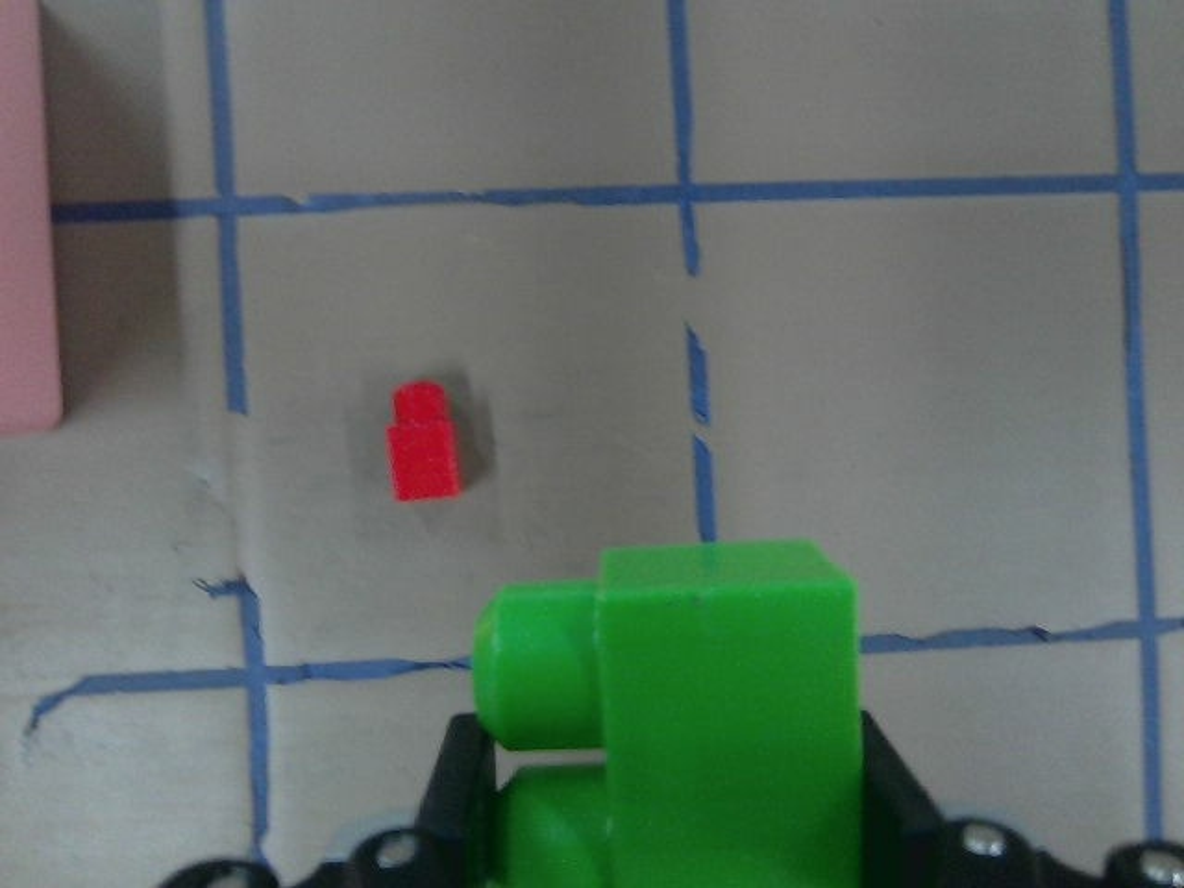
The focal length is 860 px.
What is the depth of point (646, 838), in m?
0.13
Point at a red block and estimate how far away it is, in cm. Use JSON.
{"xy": [420, 439], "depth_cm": 41.3}
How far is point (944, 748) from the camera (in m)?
0.46
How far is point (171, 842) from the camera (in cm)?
44.5
